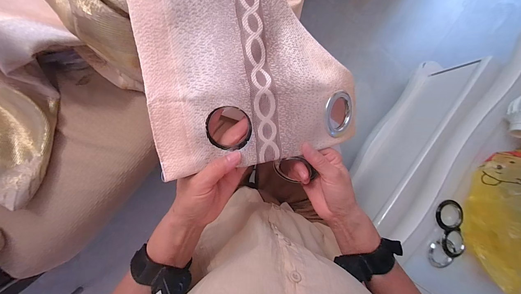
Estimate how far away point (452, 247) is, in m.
0.47
